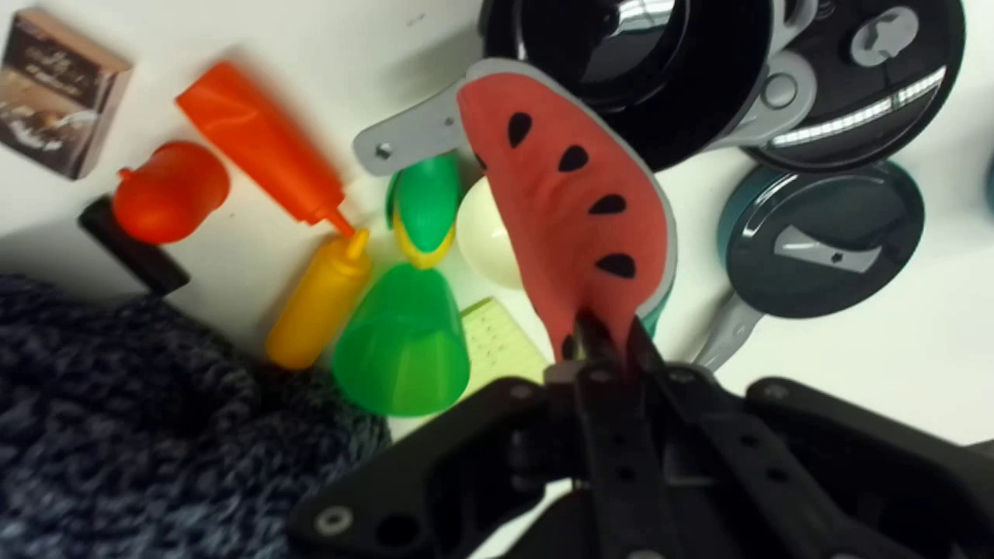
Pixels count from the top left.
Operator: Using depth, how far is the green cup @ (x=404, y=341) from the plushie @ (x=582, y=187) in centimetres? Answer in a sentence.
Robot: The estimated distance from the plushie to the green cup is 23.0 centimeters.
Operator: What would you say the width of the plushie is in centimetres? Tell me briefly.
Robot: The plushie is roughly 5.1 centimeters across.
Operator: In terms of depth, which comes first from the camera: the plushie or the green cup? Answer in a sentence.
Robot: Looking at the plushie and the green cup, what sits nearer the lens is the plushie.
